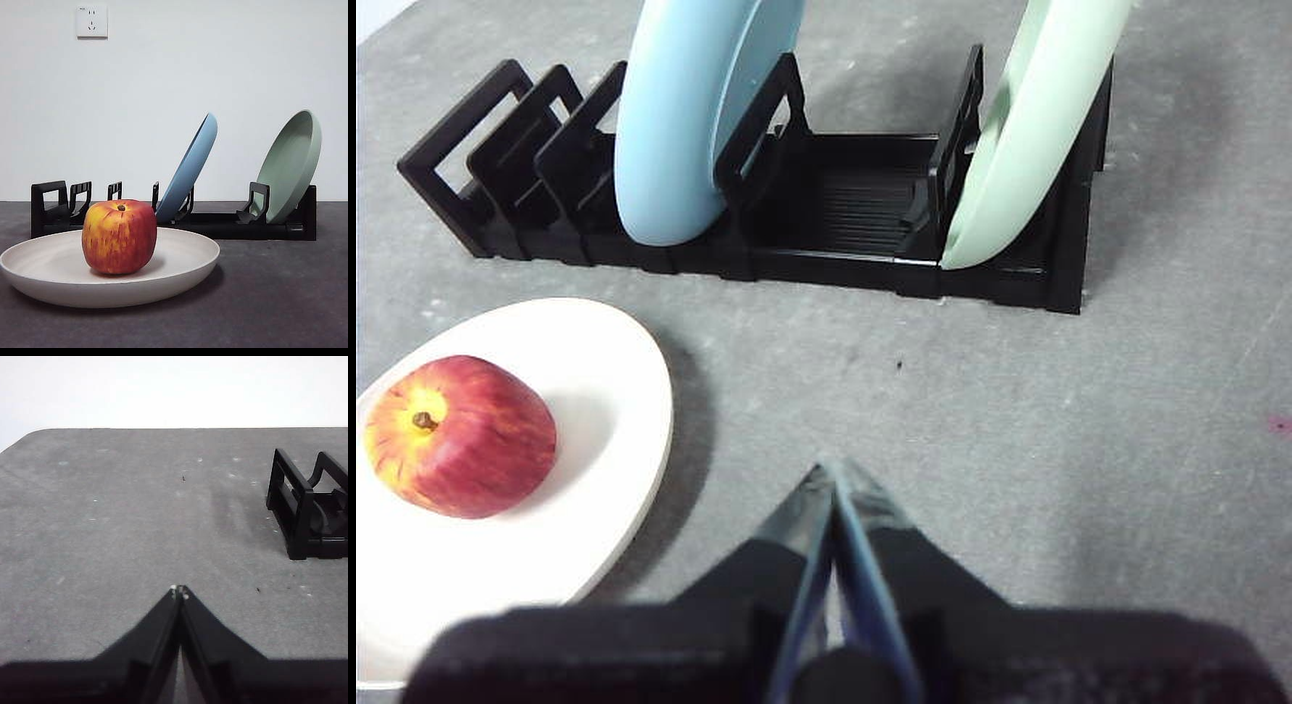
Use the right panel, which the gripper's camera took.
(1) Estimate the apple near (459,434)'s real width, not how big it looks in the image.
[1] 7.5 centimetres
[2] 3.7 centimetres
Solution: 1
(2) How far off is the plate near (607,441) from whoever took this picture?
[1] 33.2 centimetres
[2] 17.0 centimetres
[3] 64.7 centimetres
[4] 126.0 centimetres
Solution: 1
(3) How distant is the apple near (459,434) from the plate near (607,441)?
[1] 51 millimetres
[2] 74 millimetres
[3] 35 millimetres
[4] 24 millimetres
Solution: 2
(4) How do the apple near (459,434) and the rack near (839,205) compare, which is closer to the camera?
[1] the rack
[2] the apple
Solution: 2
